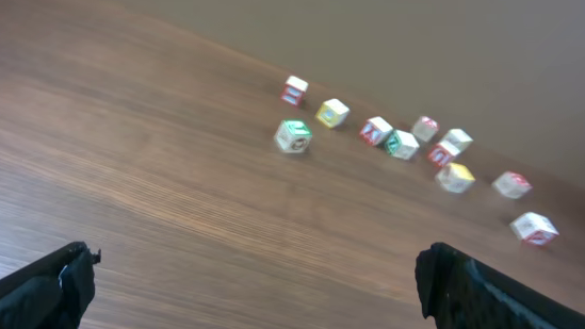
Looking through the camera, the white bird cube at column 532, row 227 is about 46.4 cm away.
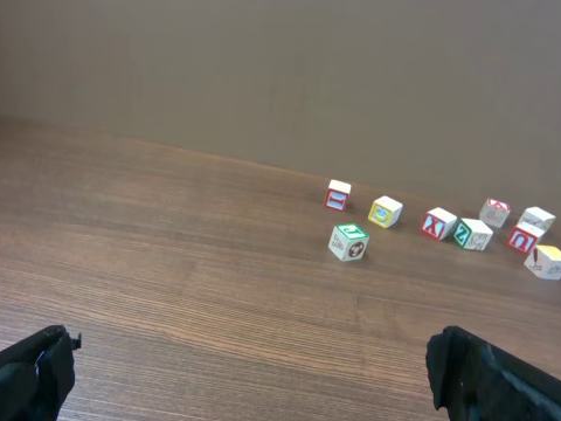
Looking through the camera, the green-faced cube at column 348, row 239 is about 41.3 cm away.
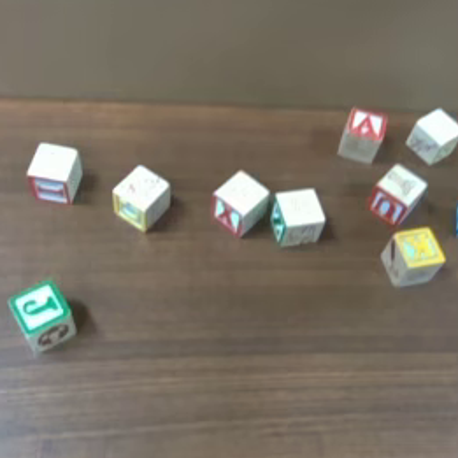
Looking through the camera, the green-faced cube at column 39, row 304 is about 35.3 cm away.
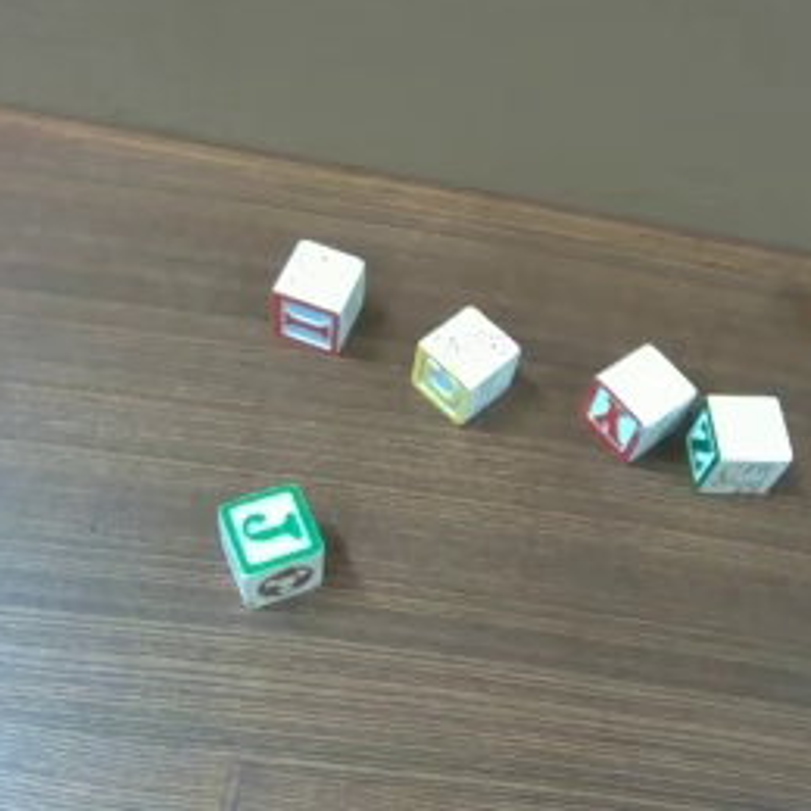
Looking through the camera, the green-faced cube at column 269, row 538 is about 35.2 cm away.
